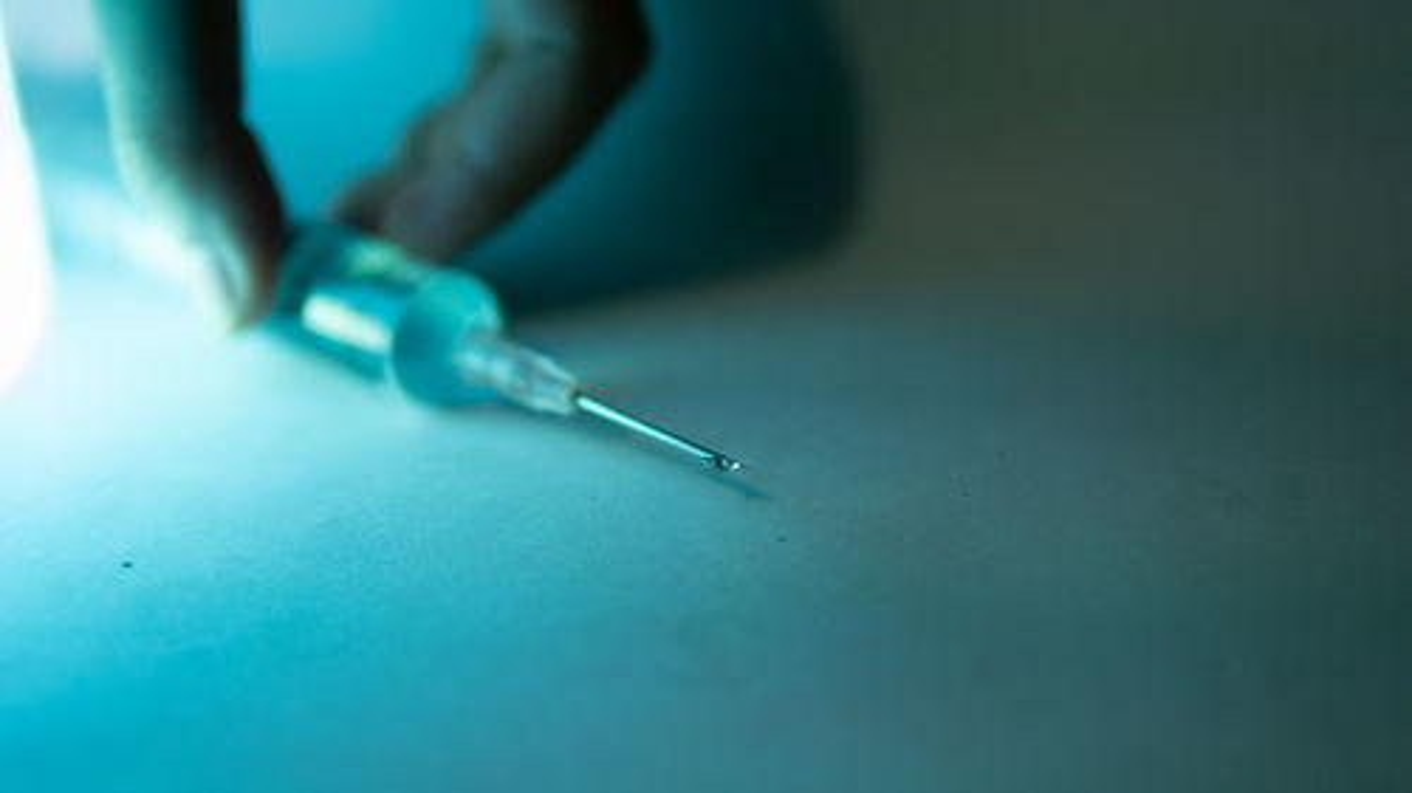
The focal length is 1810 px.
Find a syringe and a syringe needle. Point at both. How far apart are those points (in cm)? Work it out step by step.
Syringe: pixel (430, 334), depth: about 19.2 cm
Syringe needle: pixel (656, 433), depth: about 17.2 cm
Difference across the image: about 2.7 cm
Depth difference = 19.2 - 17.2 = 2.0 cm
Distance = sqrt(difference across the image^2 + depth difference^2) = sqrt(2.7^2 + 2.0^2) = 3.4 cm
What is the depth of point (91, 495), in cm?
17.3
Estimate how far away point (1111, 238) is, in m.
0.239
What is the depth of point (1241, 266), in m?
0.228
